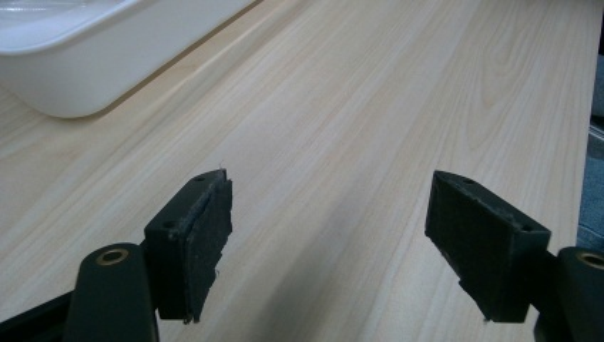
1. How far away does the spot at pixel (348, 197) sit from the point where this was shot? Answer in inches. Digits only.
6
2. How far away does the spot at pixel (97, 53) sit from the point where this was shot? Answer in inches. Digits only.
5
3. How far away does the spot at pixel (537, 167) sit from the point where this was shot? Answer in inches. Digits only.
8
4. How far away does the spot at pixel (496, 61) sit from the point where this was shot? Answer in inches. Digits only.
9
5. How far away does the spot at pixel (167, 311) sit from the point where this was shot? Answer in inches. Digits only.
3
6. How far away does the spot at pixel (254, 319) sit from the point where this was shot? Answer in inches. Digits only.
5
